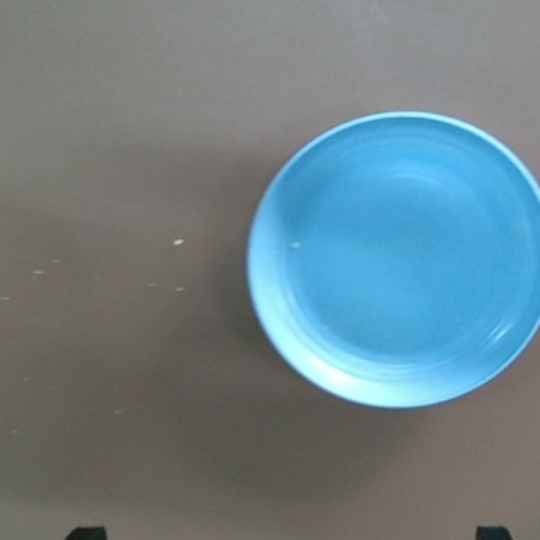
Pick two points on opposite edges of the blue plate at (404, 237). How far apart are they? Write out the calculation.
True size ≈ 19.7 cm
Opposite edges: (401, 113), (401, 405)
Size in pixels = 405 - 113 = 292 px
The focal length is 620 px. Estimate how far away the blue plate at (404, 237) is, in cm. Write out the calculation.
Distance = focal length * true size / size in pixels = 620 * 19.7 / 292 = 41.8 cm
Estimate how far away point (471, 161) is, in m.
0.390
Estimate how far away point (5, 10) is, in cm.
37.9
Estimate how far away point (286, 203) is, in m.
0.401
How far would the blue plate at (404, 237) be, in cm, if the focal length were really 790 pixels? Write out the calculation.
Distance = focal length * true size / size in pixels = 790 * 19.7 / 292 = 53.3 cm
